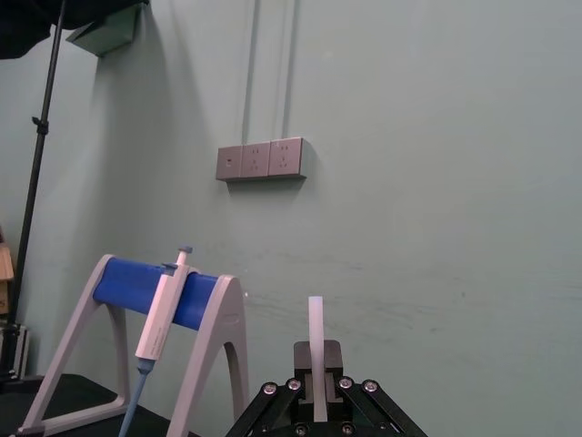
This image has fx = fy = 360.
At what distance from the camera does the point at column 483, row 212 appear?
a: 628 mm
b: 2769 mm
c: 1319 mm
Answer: a
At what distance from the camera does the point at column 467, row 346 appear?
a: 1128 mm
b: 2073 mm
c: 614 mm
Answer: c
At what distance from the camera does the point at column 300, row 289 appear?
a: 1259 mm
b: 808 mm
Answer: b
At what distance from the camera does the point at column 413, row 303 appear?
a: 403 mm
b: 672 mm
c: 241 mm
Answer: b
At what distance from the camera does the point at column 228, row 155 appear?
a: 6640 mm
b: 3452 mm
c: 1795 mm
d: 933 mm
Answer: d
